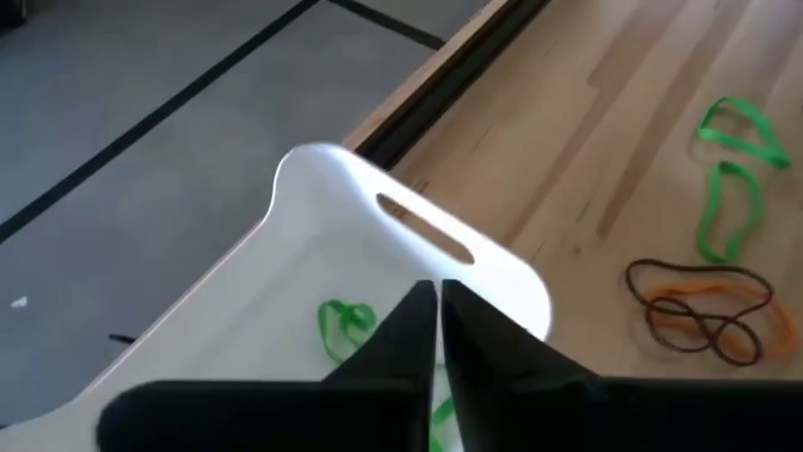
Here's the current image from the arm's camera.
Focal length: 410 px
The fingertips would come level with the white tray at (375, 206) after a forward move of 9.6 centimetres.
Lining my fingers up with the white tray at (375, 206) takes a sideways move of 2.4 centimetres left.
